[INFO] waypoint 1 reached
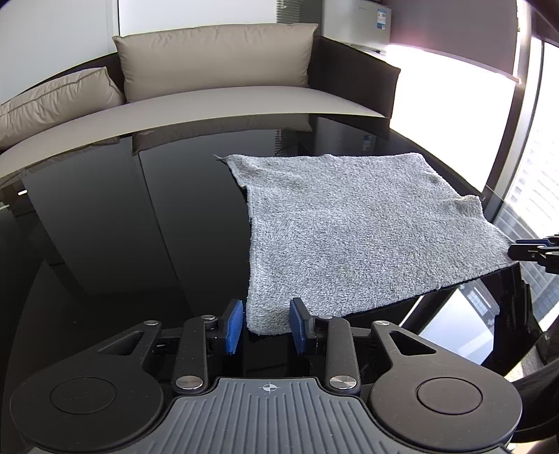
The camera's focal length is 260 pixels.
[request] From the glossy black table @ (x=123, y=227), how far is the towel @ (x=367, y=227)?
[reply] 25.5 cm.
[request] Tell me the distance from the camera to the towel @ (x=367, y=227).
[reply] 24.3 cm.
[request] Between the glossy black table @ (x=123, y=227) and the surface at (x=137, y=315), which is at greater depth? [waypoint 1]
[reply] The glossy black table @ (x=123, y=227).
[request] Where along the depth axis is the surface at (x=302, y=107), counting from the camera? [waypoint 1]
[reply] 74.3 cm.
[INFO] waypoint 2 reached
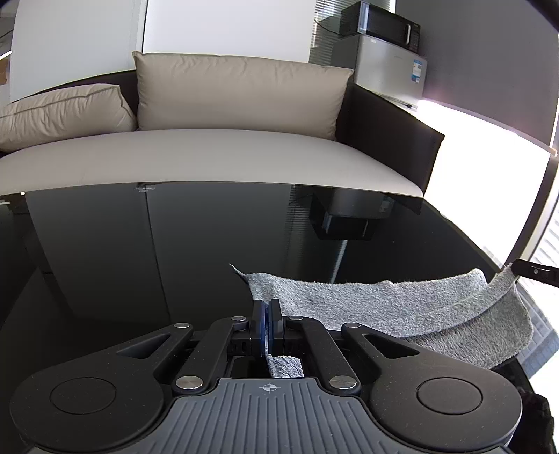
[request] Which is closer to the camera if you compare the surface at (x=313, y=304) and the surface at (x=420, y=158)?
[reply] The surface at (x=313, y=304).
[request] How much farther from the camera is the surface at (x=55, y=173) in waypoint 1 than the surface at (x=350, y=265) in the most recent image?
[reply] 9.9 cm.
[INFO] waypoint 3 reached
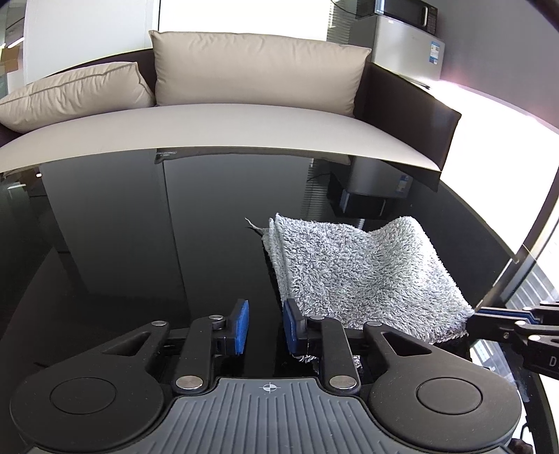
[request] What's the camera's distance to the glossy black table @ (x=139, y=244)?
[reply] 23.1 cm.
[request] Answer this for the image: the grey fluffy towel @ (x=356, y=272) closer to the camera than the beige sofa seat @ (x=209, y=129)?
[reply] Yes.
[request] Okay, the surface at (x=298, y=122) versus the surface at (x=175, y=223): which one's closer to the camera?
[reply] The surface at (x=175, y=223).
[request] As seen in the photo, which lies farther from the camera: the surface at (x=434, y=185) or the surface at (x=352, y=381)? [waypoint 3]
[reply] The surface at (x=434, y=185).
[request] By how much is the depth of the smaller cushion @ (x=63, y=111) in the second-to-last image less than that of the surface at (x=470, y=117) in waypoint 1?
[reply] 16.4 cm.
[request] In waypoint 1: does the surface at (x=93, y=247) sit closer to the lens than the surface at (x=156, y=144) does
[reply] Yes.
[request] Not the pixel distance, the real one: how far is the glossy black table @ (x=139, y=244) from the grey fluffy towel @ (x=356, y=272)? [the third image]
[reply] 19.7 cm.
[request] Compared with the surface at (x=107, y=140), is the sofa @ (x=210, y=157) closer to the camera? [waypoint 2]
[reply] Yes.
